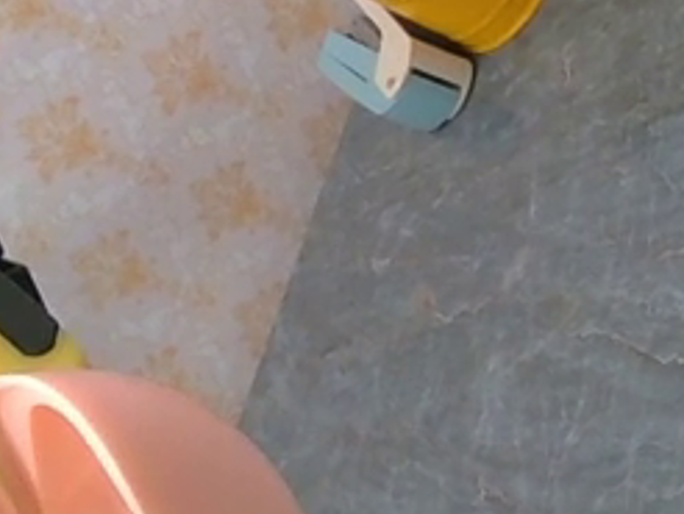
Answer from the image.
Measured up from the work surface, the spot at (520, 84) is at 0.0 centimeters.
